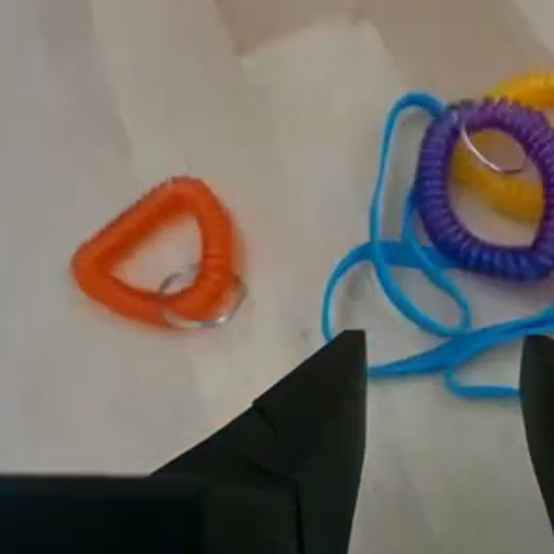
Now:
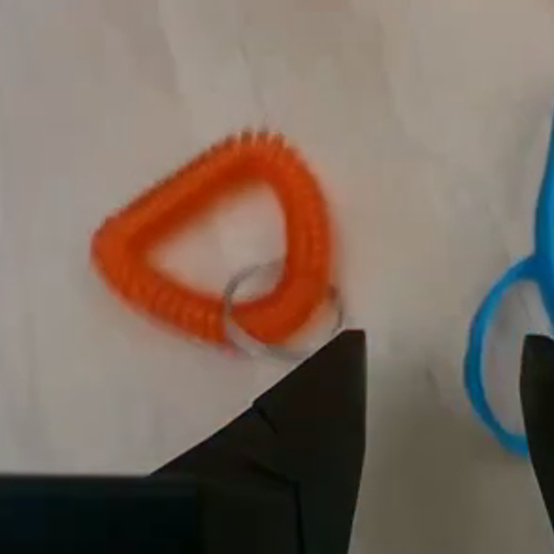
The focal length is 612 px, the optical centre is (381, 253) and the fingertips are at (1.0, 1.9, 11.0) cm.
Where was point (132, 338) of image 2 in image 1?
[102, 328]
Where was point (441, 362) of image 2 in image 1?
[310, 322]
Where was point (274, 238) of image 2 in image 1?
[194, 248]
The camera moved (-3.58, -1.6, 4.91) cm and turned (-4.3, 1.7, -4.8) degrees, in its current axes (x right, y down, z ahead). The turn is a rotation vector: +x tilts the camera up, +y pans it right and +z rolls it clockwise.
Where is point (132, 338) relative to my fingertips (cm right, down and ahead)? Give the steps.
Same point in image 1: (102, 328)
Lens distortion: small
Without the rotation = (102, 328) rotated by (4.3, -1.7, 4.8) degrees = (78, 258)
Disparity in y = 258 − 338 = -80 px
Pixels from centre = 258 − 253 = 5 px
Depth = (focal length × move down − pixels from centre × move ahead) / disparity = (612 × (-1.6) − 5 × 4.91) / (-80) = (-979.2 − 24.55) / (-80) = -1003.75 / (-80) = 12.5 cm
Right of the camera = (x − centre x) × depth / focal length = (132 − 381) × 12.5 / 612 = -5.1 cm
Down from the camera = (y − centre y) × depth / focal length = (338 − 253) × 12.5 / 612 = 1.7 cm
Offset = (right, down, depth) − fingertips = (-5.1, 1.7, 12.5) − (1.0, 1.9, 11.0) = (-6.1, -0.2, 1.5) cm
Between the fingers? no
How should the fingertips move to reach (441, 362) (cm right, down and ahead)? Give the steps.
Same point in image 1: (310, 322)
Lens distortion: small
Without the rotation = (310, 322) rotated by (4.3, -1.7, 4.8) degrees = (288, 269)
Disparity in x = 288 − 441 = -153 px
Pixels from centre = 288 − 381 = -93 px
Depth = (focal length × move right − pixels from centre × move ahead) / disparity = (612 × (-3.58) − (-93) × 4.91) / (-153) = (-2190.96 − (-456.63)) / (-153) = -1734.33 / (-153) = 11.3 cm
Right of the camera = (x − centre x) × depth / focal length = (441 − 381) × 11.3 / 612 = 1.1 cm
Down from the camera = (y − centre y) × depth / focal length = (362 − 253) × 11.3 / 612 = 2.0 cm
Offset = (right, down, depth) − fingertips = (1.1, 2.0, 11.3) − (1.0, 1.9, 11.0) = (0.1, 0.1, 0.3) cm
Between the fingers? yes
